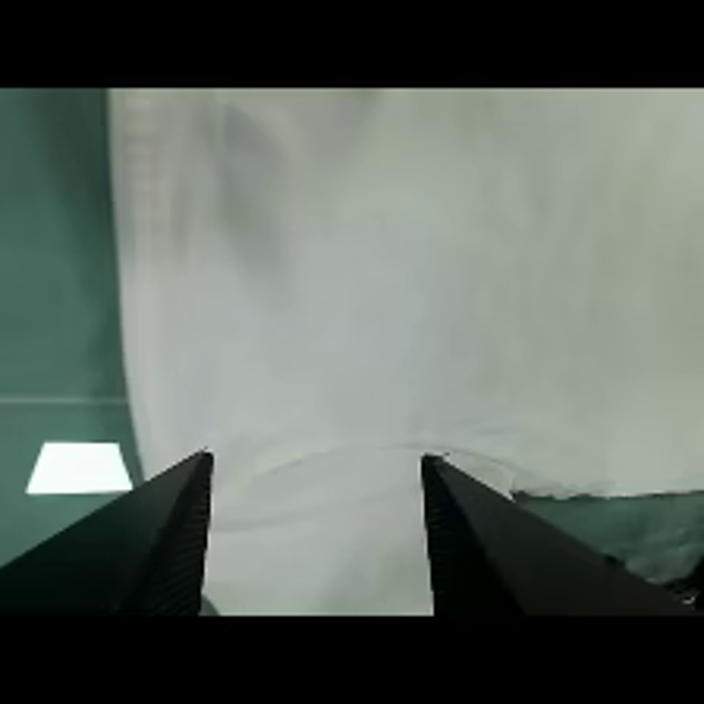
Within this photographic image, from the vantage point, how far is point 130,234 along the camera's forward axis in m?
0.206

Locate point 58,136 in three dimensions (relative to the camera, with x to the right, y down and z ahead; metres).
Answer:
(-0.065, -0.055, 0.182)

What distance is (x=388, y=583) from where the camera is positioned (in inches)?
14.92

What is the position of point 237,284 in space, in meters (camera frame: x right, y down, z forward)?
(-0.028, -0.025, 0.237)

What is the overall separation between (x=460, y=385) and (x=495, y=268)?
55mm

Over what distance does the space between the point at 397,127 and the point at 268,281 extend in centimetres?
6.7

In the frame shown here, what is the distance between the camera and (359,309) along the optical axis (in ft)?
0.907

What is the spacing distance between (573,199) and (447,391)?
0.101 meters

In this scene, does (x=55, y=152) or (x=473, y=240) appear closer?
(x=55, y=152)

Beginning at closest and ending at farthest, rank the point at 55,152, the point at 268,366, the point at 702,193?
the point at 55,152
the point at 268,366
the point at 702,193

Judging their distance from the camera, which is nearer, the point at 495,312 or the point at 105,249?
the point at 105,249

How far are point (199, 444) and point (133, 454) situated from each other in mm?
24

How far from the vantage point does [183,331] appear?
0.759ft

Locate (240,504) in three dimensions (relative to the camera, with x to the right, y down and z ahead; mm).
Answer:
(-33, 52, 283)

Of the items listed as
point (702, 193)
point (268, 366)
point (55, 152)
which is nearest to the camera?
point (55, 152)

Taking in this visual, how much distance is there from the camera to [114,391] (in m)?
0.225

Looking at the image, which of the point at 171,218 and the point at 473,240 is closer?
the point at 171,218

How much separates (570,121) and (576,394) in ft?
0.529

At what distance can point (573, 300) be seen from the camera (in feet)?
1.213

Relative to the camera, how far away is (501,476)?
400 millimetres

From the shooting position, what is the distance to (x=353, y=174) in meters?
0.247

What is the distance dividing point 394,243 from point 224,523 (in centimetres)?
12.1

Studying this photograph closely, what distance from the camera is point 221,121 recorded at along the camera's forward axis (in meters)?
0.208
